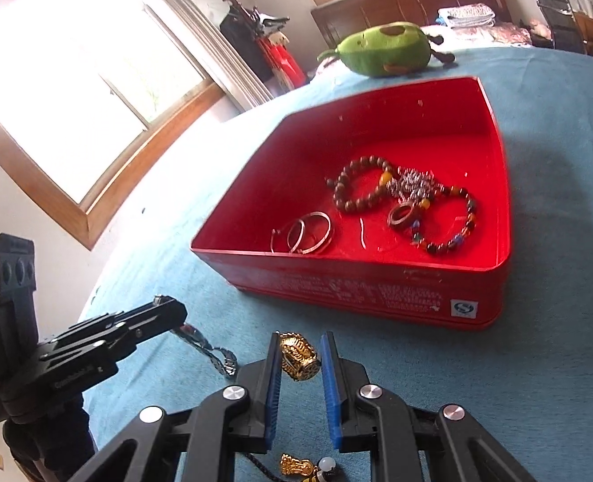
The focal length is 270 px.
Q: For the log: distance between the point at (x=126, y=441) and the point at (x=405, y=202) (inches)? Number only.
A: 9.2
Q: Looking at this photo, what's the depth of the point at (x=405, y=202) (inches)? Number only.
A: 8.4
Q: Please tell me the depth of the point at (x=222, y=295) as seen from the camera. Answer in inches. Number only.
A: 11.1
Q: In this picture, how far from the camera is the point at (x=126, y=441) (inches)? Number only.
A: 1.9
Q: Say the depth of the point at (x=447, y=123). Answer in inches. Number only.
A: 9.8
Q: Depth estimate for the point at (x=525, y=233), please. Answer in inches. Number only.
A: 5.9
